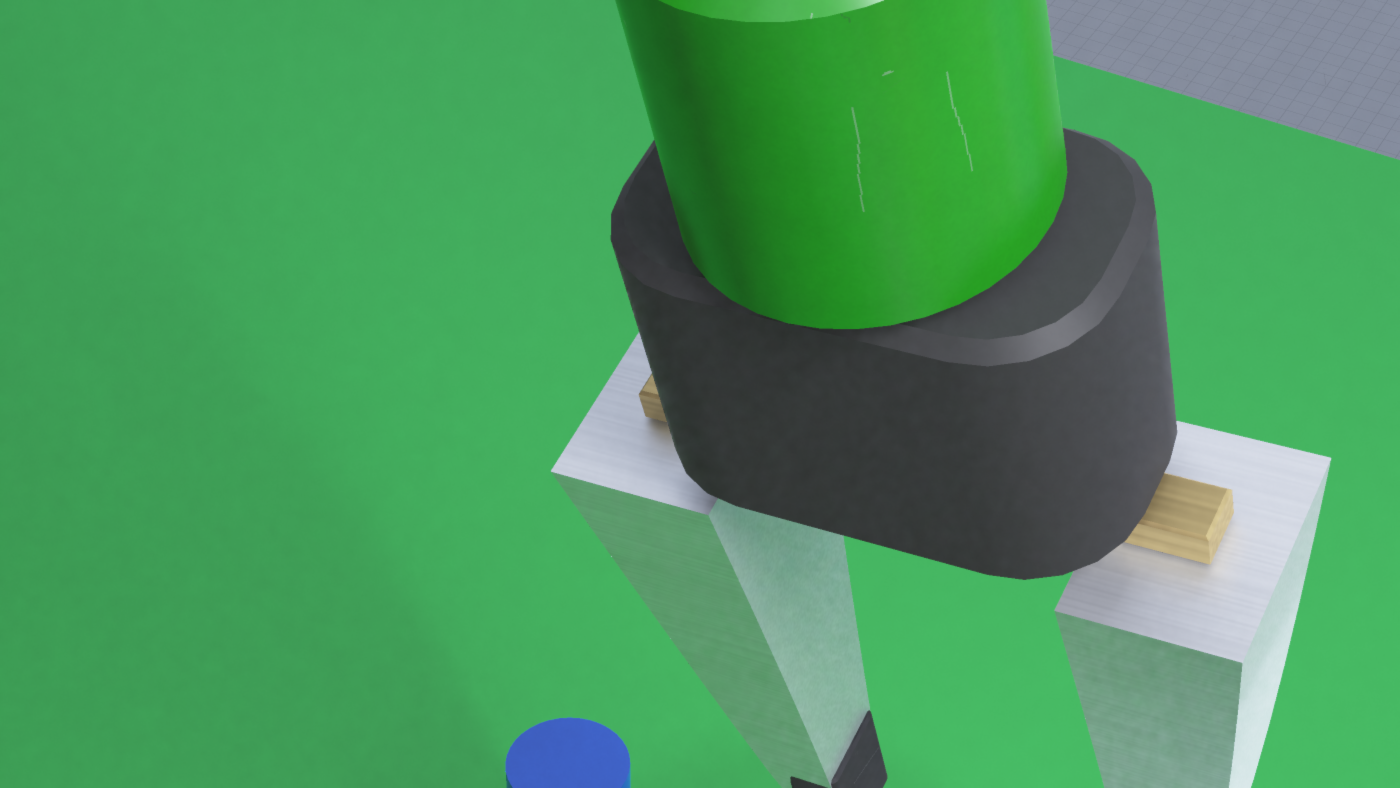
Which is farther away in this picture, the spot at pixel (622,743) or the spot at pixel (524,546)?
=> The spot at pixel (524,546).
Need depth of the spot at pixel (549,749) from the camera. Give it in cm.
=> 66.2 cm.
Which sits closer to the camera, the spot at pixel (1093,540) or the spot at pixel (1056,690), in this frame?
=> The spot at pixel (1093,540).
